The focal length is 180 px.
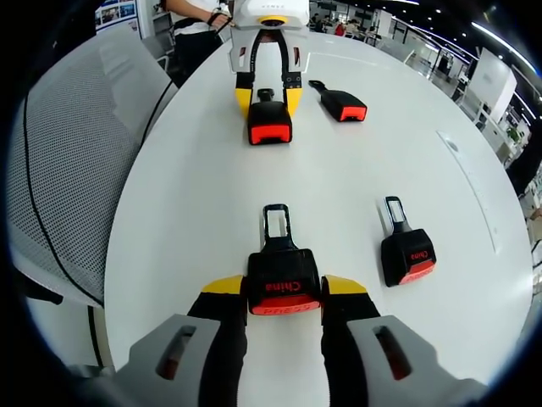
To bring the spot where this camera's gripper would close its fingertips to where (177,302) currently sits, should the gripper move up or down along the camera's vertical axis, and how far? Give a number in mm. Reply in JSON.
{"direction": "down", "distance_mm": 23}

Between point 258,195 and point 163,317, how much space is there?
0.148 meters

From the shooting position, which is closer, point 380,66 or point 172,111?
point 172,111

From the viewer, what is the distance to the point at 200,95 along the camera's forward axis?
0.289 m

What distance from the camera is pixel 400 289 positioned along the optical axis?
0.124m

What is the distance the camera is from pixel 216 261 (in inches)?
5.45

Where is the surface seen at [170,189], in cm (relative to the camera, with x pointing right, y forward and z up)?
(-11.7, 17.4, 1.4)

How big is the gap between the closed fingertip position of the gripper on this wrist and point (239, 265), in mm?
38

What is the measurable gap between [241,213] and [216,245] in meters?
0.037

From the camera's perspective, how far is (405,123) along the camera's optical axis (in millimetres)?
258

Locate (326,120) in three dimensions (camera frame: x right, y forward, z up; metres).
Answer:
(0.074, 0.239, 0.119)

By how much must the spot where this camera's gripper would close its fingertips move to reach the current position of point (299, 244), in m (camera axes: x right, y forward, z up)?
(0.015, 0.022, 0.026)

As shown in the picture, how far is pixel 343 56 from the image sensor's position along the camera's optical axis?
487 mm

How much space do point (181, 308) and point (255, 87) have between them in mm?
361

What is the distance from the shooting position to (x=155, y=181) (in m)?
0.180

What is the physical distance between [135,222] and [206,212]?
0.298ft

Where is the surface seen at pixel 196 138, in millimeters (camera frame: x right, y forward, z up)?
(-108, 217, 86)

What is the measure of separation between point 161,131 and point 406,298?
1.269 feet

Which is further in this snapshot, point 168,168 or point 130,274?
point 168,168

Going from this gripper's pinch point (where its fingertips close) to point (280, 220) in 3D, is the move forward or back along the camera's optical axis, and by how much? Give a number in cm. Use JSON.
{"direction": "forward", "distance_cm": 3.0}

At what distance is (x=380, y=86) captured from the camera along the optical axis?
33.9 centimetres

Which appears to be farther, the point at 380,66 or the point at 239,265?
the point at 380,66

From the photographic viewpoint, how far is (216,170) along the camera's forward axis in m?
0.187

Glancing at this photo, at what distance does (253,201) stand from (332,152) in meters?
0.113

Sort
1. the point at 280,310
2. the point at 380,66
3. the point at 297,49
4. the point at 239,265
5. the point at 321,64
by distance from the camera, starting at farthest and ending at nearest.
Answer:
the point at 380,66
the point at 321,64
the point at 297,49
the point at 239,265
the point at 280,310

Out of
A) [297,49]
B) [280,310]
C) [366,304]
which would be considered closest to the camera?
[366,304]

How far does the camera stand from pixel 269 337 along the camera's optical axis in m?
0.109
